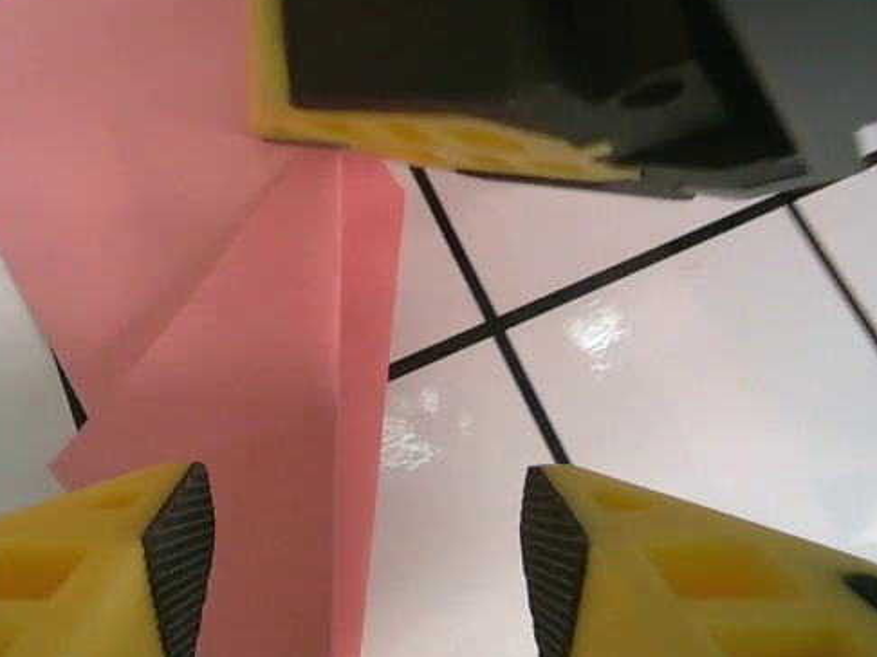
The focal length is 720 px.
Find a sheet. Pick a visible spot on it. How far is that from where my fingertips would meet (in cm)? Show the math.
Where the fingertips would meet: at (368, 497), depth ~ 9.4 cm
Sheet: at (183, 199), depth ~ 18.2 cm
Forward = object depth - fingertip depth = 18.2 - 9.4 = 8.8 cm
Right of the fingertips ~ -4.6 cm
Down from the fingertips ~ -4.4 cm
Total distance = sqrt(forward**2 + right**2 + down**2) = sqrt(8.8**2 + (-4.6)**2 + (-4.4)**2) = 10.9 cm
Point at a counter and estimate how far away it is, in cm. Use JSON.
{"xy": [686, 397], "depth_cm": 18.3}
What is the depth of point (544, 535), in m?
0.085
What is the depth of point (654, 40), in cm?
6.4
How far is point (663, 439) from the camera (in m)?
0.178
